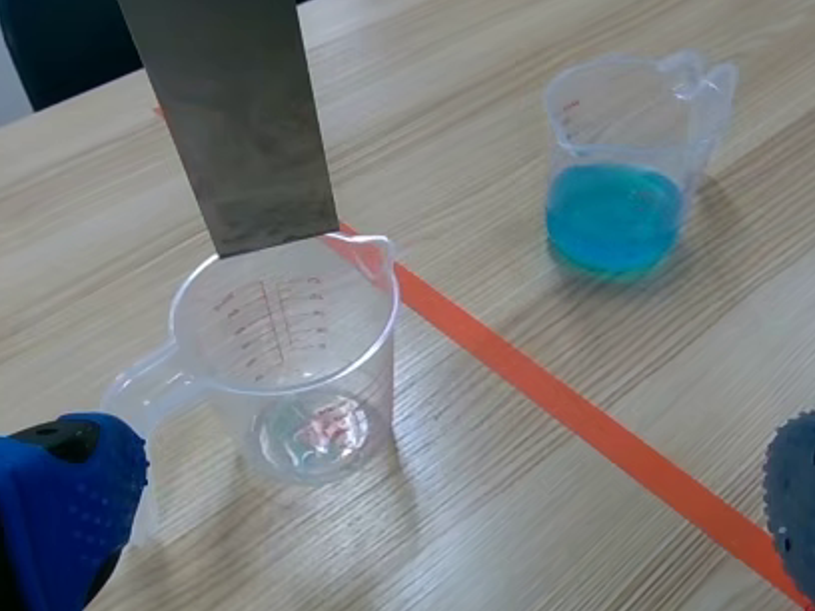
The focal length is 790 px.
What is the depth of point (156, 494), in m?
0.37
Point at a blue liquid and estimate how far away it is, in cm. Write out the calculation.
Pixel: (612, 214)
Opposite edges: (545, 208), (677, 230)
Span in pixels = sqrt((677 - 545)^2 + (230 - 208)^2) = 134 px
Actual span: about 7.2 cm
Depth = focal length * actual span / span in pixels = 790 * 7.2 / 134 = 42.4 cm
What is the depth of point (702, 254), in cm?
45.2
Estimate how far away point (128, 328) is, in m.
0.44
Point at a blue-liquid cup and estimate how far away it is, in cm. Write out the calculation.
Pixel: (638, 124)
Opposite edges: (639, 59), (643, 271)
Span in pixels = sqrt((643 - 639)^2 + (271 - 59)^2) = 212 px
Actual span: about 11.4 cm
Depth = focal length * actual span / span in pixels = 790 * 11.4 / 212 = 42.5 cm
